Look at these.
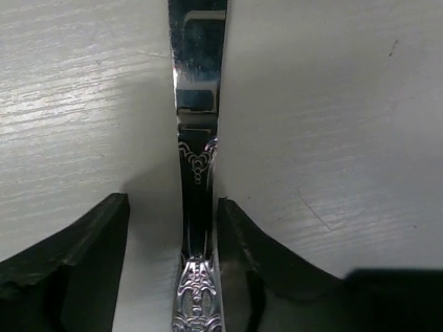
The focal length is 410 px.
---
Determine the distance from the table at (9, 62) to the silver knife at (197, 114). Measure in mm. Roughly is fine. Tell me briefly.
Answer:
Approximately 67 mm.
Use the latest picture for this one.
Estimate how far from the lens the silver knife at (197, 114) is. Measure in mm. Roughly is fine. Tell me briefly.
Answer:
Depth: 140 mm.
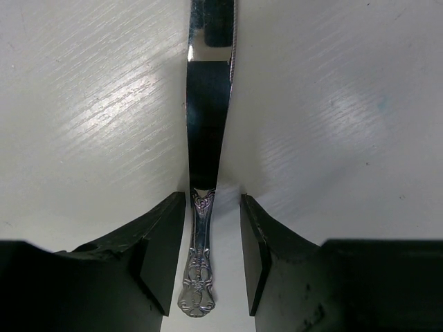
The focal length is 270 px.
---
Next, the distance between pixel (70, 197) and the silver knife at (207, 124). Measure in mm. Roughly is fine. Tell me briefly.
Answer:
Estimated: 88 mm.
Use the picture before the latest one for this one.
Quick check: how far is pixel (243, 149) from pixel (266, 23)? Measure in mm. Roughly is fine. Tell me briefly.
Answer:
Estimated: 43 mm.
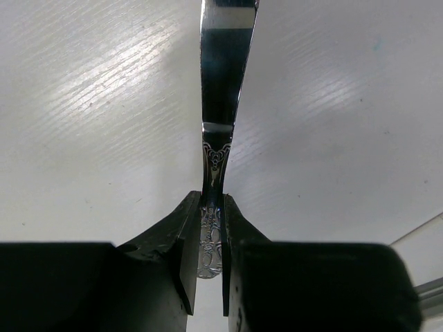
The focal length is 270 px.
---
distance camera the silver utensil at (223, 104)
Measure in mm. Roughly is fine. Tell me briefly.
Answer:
The silver utensil at (223, 104) sits about 117 mm away.
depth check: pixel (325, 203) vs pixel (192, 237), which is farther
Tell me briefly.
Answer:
Pixel (325, 203) is farther.
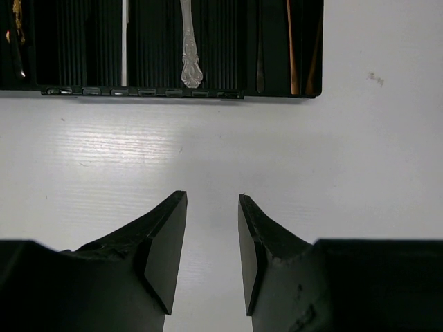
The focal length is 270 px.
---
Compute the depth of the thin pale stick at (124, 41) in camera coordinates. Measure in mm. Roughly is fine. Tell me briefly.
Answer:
308 mm or so.
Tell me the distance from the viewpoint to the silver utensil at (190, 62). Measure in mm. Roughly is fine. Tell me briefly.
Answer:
That's 321 mm.
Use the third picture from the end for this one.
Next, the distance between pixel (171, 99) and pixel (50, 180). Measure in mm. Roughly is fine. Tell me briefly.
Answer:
About 81 mm apart.
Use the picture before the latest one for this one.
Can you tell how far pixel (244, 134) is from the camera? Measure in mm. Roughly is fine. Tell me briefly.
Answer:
I'd estimate 180 mm.
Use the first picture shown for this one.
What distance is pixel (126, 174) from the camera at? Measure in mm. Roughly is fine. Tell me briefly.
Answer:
146 mm, roughly.
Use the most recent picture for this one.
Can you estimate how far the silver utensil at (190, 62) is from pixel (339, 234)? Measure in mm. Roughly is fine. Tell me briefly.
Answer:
Close to 298 mm.
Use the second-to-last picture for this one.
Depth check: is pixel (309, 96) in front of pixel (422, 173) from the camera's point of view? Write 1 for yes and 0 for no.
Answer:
1
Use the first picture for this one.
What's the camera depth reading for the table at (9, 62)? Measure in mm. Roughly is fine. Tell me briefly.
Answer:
Somewhere near 133 mm.
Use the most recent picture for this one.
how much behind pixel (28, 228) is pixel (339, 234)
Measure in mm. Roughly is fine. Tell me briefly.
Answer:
Estimated 58 mm.
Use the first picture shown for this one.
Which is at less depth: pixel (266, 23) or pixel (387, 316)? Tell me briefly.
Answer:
The closer one is pixel (387, 316).
